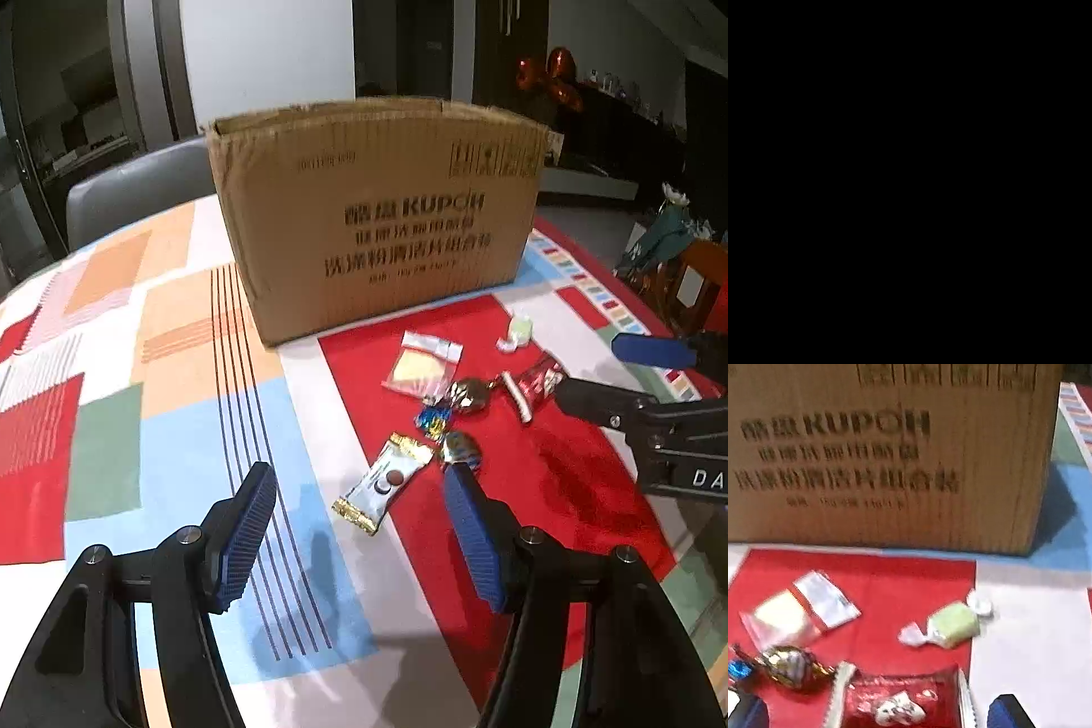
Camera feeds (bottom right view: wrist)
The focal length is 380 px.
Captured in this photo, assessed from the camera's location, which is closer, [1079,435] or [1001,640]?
[1001,640]

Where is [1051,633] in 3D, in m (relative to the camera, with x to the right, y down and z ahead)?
(0.078, 0.046, 0.195)

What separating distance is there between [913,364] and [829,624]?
0.14m

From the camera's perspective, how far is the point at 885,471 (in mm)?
203

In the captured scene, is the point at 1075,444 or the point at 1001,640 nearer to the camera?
the point at 1001,640

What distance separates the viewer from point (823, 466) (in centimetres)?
20.5

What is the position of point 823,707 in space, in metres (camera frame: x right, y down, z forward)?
(-0.041, 0.077, 0.167)

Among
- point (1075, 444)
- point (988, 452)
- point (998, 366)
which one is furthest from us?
point (1075, 444)

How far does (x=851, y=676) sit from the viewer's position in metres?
0.17

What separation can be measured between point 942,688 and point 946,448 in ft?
0.38

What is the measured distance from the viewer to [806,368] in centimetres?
16.5

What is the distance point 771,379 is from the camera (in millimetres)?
169

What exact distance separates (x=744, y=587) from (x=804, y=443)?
101mm

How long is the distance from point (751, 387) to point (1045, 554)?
200 millimetres

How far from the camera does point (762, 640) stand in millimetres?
190

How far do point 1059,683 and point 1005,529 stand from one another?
9.2cm

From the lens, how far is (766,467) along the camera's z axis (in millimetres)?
208

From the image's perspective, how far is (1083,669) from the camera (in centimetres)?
17.7

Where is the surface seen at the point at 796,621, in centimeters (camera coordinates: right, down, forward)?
(-6.1, 4.0, 19.6)

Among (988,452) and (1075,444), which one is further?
(1075,444)

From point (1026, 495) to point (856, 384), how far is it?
105 millimetres

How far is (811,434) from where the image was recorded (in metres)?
0.19

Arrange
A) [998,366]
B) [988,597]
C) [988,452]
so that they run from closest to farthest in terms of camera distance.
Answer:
[998,366]
[988,452]
[988,597]
